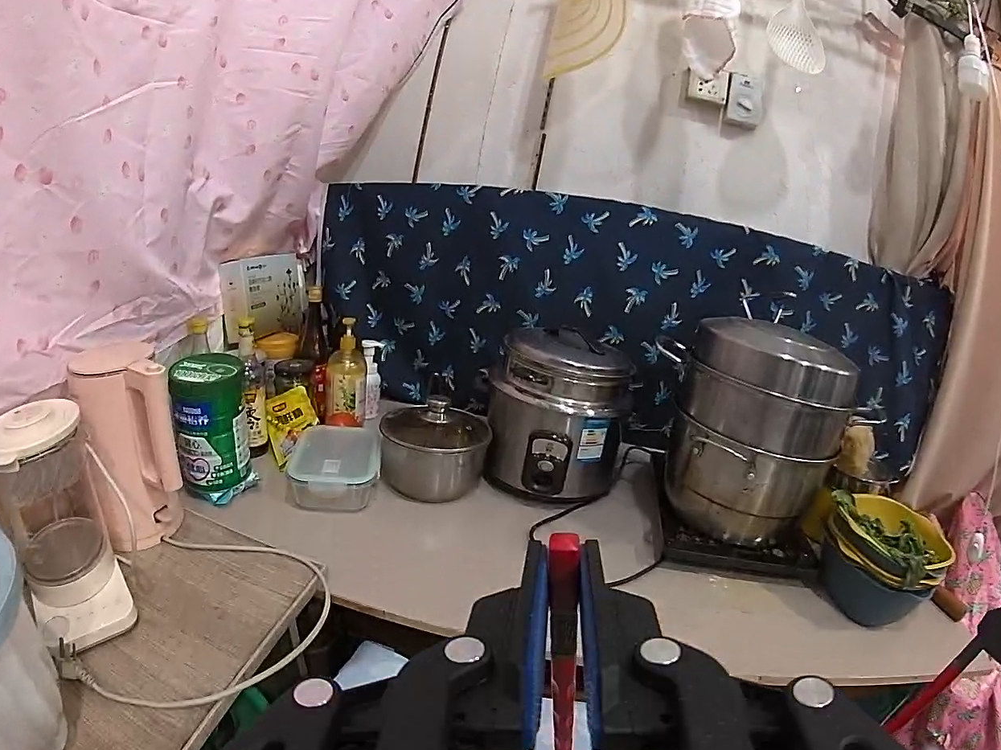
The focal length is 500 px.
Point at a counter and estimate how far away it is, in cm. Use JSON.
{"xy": [433, 547], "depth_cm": 68.2}
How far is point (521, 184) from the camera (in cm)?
101.6
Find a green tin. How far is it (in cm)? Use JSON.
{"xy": [209, 427], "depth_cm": 58.5}
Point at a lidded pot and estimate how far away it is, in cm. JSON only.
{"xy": [433, 450], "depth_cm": 74.7}
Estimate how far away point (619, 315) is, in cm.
98.8
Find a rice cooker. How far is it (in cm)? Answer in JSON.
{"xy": [557, 427], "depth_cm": 77.9}
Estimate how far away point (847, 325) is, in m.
0.947
